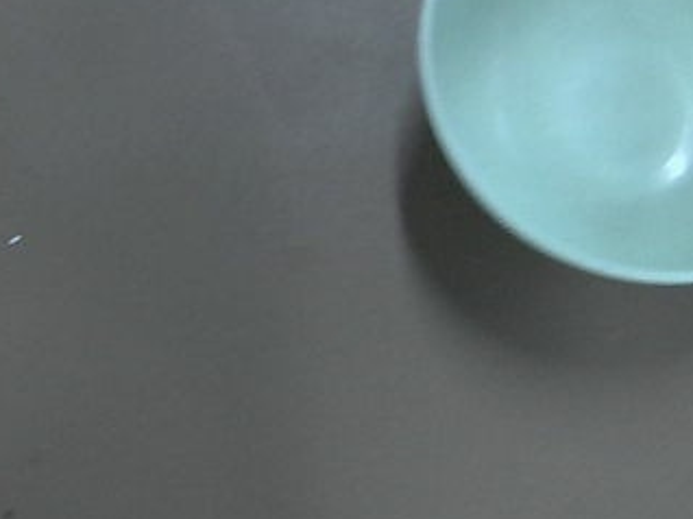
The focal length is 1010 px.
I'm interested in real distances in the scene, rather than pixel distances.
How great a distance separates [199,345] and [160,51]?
10.3cm

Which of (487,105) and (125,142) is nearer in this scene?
(487,105)

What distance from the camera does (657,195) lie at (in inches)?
13.06

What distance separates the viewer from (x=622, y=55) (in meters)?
0.338

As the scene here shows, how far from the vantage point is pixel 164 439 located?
331 millimetres

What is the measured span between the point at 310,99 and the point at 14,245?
4.44 inches

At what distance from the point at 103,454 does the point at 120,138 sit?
4.23 inches

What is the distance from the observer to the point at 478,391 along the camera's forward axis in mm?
334

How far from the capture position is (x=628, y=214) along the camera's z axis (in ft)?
1.077

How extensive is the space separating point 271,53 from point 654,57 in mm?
127

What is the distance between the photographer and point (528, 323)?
13.24 inches

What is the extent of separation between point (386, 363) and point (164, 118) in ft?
0.369

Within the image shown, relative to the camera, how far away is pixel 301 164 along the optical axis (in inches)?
13.48

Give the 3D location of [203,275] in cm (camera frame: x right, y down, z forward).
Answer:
(-4.8, 0.6, 33.8)

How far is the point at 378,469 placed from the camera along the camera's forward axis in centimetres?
33.0

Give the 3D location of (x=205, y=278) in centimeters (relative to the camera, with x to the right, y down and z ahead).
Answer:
(-4.7, 0.6, 33.8)

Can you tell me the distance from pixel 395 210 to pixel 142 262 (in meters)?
0.087

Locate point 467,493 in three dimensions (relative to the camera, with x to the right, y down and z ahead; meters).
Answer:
(0.039, 0.077, 0.330)

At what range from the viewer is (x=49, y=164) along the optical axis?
0.342m
